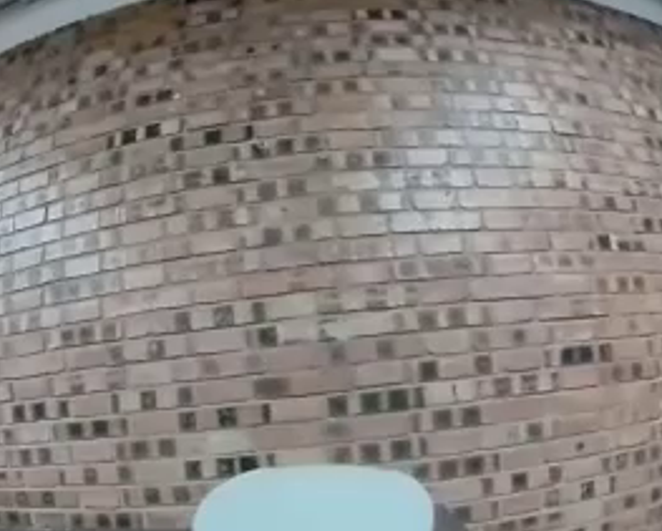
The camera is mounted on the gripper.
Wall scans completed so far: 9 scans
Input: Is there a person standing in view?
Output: No, there isn't.
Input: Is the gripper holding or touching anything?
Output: I can't tell, because no gripper fingers can be clearly made out in this view.
Input: I want the depth gap: how far behind the point at (31, 310) is the point at (174, 114)? Tell me briefly.
Output: Estimated 165mm.
Input: Kindly provide the distance between the brick wall at pixel (343, 255) and the point at (31, 310). Tell me briefly.
Output: About 845mm apart.
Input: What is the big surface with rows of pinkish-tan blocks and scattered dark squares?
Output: It is a brick wall.
Input: From the camera, how far is the point at (79, 167)? Tell me briefly.
Output: Somewhere near 998mm.
Input: Tell me if the brick wall at pixel (343, 255) is beyond 670mm from the camera.
Output: yes
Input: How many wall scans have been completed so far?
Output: 9 scans
